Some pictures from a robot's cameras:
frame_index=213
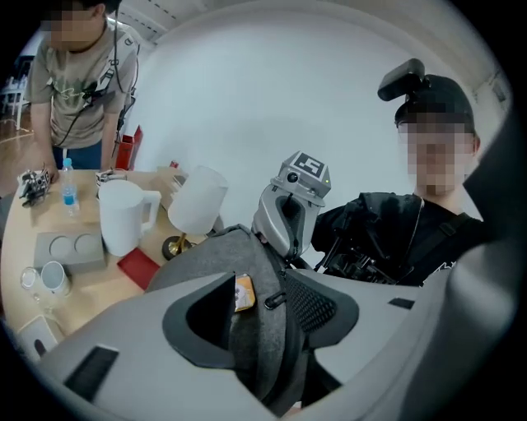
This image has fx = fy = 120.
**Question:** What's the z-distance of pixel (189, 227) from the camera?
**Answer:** approx. 32.9 centimetres

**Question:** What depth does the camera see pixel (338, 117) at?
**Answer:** approx. 49.8 centimetres

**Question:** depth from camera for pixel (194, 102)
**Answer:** approx. 76.1 centimetres

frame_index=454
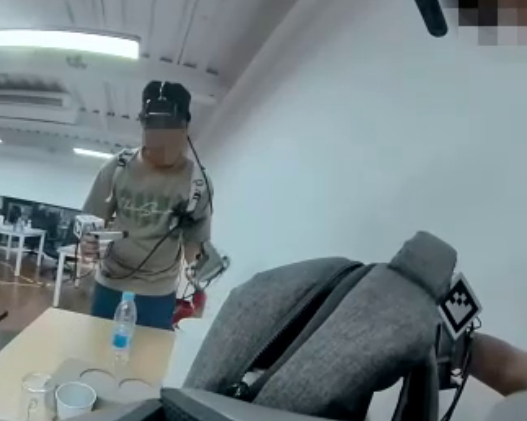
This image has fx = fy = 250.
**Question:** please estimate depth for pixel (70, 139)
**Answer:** approx. 387.4 centimetres

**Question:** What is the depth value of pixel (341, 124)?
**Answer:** approx. 119.6 centimetres

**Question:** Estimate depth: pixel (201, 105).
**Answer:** approx. 325.6 centimetres

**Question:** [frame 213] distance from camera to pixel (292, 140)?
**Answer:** approx. 58.6 centimetres

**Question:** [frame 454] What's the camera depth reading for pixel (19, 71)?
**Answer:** approx. 175.4 centimetres

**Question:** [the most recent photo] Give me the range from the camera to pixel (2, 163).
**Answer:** approx. 322.7 centimetres

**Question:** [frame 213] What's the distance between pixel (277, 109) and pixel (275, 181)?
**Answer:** approx. 64.8 centimetres

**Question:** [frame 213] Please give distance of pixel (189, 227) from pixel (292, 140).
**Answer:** approx. 60.5 centimetres

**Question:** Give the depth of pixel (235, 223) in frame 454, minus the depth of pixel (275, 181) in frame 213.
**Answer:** 174.4 centimetres

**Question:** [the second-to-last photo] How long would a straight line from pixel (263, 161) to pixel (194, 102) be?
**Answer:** approx. 82.7 centimetres

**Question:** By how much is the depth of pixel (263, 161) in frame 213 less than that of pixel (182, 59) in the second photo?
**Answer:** 190.2 centimetres

